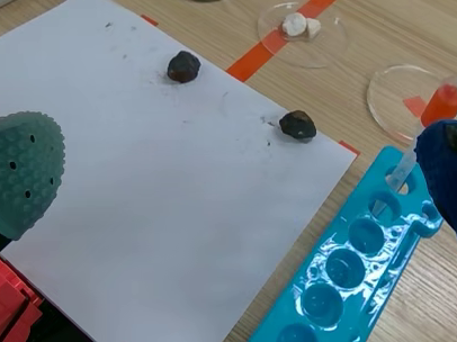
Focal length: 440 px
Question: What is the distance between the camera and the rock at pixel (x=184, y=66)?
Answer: 36.3cm

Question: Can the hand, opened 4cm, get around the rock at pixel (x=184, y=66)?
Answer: Yes

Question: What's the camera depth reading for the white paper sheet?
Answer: 31.5cm

